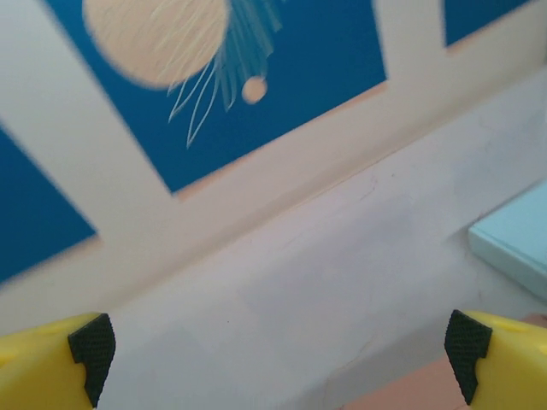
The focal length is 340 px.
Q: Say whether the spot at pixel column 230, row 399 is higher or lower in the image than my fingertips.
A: lower
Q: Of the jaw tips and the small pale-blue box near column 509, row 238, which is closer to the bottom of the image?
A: the jaw tips
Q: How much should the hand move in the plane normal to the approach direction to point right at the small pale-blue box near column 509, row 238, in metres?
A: right: 0.247 m and down: 0.113 m
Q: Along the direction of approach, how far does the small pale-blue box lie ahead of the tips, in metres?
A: 0.235 m
